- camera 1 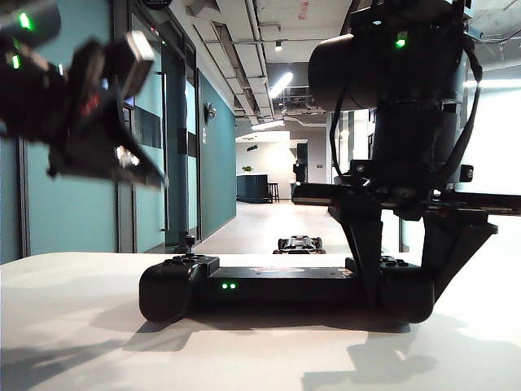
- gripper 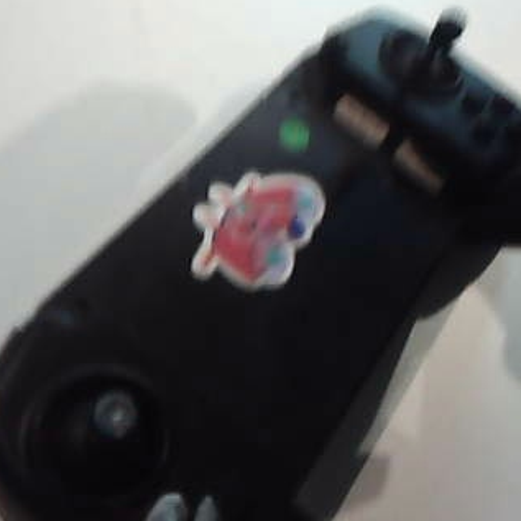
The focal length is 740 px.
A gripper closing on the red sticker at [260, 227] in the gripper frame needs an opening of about 35 mm.
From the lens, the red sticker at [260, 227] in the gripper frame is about 220 mm away.
